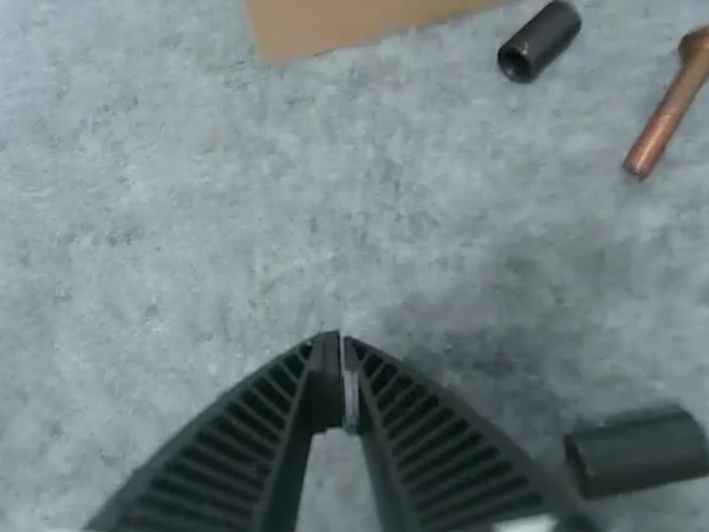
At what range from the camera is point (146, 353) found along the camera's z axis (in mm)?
207

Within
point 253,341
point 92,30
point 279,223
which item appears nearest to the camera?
point 253,341

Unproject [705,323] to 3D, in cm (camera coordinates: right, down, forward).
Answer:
(11.1, 1.8, 19.3)

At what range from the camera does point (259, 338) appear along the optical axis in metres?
0.206

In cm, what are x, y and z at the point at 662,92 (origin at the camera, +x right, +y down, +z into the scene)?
(12.2, -6.8, 23.9)

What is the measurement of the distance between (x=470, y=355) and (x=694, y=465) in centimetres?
6.7

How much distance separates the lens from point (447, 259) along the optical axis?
213 millimetres

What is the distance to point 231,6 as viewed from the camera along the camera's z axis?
0.948ft

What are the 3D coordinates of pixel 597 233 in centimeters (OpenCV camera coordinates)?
(8.4, -1.1, 21.2)

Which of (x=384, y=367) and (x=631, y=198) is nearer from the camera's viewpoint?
(x=384, y=367)

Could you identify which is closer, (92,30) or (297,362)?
(297,362)

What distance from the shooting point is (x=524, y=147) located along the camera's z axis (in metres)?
0.233

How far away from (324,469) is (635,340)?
0.340 ft

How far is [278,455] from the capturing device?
94 millimetres

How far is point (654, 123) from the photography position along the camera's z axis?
22.2 centimetres

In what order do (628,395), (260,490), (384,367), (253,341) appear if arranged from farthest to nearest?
(253,341)
(628,395)
(384,367)
(260,490)

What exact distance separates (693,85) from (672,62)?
26 millimetres

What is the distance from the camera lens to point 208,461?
0.311 ft

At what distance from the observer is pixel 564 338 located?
0.641 ft

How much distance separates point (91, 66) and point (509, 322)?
0.694 feet

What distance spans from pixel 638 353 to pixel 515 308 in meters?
0.039

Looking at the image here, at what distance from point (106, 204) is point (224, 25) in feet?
0.336

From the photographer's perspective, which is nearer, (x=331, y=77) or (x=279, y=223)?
(x=279, y=223)
